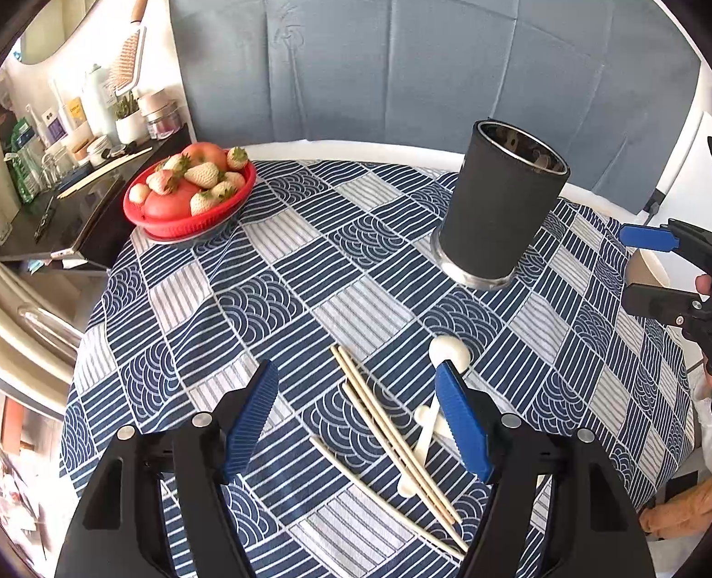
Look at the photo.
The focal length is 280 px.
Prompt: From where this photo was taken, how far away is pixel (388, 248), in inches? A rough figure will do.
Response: 13

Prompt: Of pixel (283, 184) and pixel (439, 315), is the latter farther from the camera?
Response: Nope

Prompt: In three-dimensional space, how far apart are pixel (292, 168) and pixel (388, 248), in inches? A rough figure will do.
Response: 9

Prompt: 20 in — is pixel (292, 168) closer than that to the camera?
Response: Yep

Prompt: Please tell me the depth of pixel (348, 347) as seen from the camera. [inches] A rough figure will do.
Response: 10

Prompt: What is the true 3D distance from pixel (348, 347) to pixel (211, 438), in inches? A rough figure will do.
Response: 8

